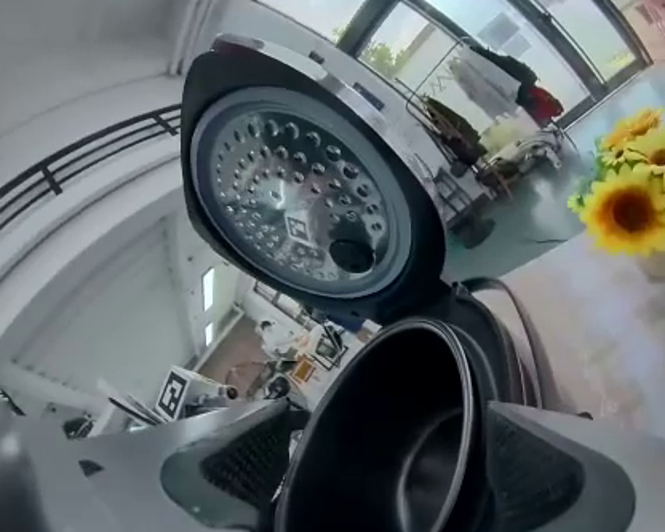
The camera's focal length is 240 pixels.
What's the range from the camera to the spot at <250, 107>, in inches? Round it. Say it as you would aloud.
Answer: seven inches
What distance separates the small square label located at <298, 226> from the camera, in inches? Round it. Say it as you would aloud.
Answer: ten inches
The spot at <378, 211> is it farther from camera than the spot at <462, 103>? True or false?
Answer: false
Judging by depth only, is the spot at <226, 103> nearer to the viewer than the spot at <510, 186>? True or false?
Answer: true
What is the depth value of the spot at <418, 79>, in inches? Round it. Say it as you would aloud.
Answer: ninety-two inches
What is the distance between the camera and the spot at <446, 139>, in inches? Round it. Say it as you would aloud.
Answer: eighty-seven inches
What is the distance between the small square label located at <298, 226> and the spot at <462, 103>, measured point to point, in inches? Round it. Say it as you would aloud.
Answer: one hundred eighteen inches
